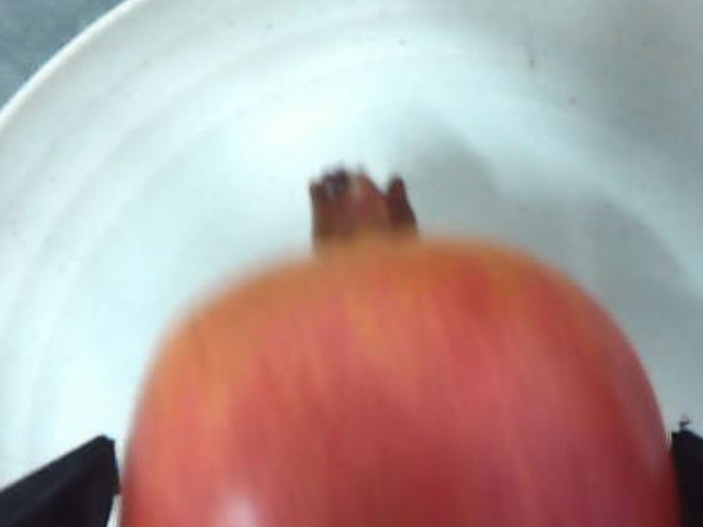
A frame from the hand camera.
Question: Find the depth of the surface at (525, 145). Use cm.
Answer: 15.4 cm

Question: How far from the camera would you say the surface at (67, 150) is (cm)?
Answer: 15.4 cm

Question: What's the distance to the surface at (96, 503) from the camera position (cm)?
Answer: 11.1 cm

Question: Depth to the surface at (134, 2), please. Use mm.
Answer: 145 mm

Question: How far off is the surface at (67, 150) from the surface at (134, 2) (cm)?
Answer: 3.1 cm

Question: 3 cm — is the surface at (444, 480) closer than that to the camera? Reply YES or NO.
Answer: NO

